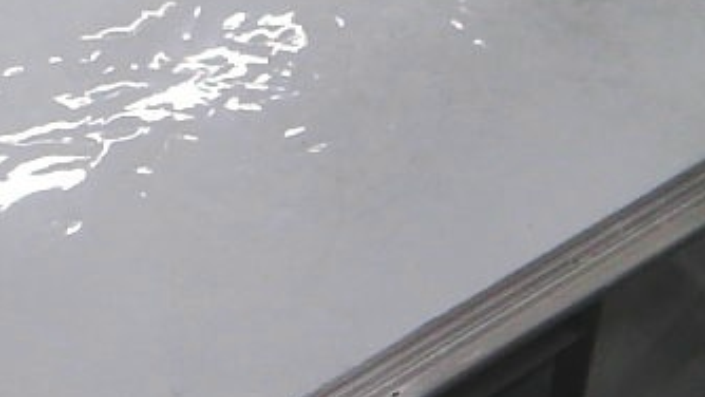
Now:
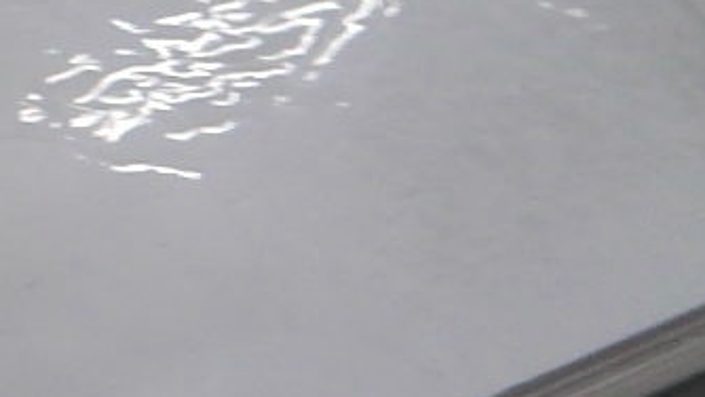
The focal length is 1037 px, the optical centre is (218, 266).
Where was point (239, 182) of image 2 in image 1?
[142, 152]
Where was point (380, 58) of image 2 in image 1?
[257, 22]
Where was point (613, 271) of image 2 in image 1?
[503, 198]
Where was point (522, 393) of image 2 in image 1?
[437, 323]
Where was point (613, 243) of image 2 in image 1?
[498, 173]
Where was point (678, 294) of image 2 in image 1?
[566, 213]
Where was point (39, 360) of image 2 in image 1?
out of view
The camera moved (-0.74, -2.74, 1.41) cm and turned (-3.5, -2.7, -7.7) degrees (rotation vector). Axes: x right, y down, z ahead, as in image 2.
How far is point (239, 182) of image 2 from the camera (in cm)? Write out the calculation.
Same point in image 1: (142, 152)
Lens distortion: small
Corrected for the turn = (142, 152) rotated by (3.5, 2.7, 7.7) degrees = (211, 82)
Shift in y = 82 - 182 = -100 px
Pixels from centre = 82 - 266 = -184 px
Depth = (focal length * move down - pixels from centre * move ahead) / shift = (1037 * (-2.74) - (-184) * 1.41) / (-100) = (-2841.38 - (-259.44)) / (-100) = -2581.94 / (-100) = 25.8 cm
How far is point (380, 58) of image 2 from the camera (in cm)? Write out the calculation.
Same point in image 1: (257, 22)
Lens distortion: small
Corrected for the turn = (257, 22) rotated by (3.5, 2.7, 7.7) degrees = (344, -36)
Shift in y = -36 - 58 = -94 px
Pixels from centre = -36 - 266 = -302 px
Depth = (focal length * move down - pixels from centre * move ahead) / shift = (1037 * (-2.74) - (-302) * 1.41) / (-94) = (-2841.38 - (-425.82)) / (-94) = -2415.56 / (-94) = 25.7 cm
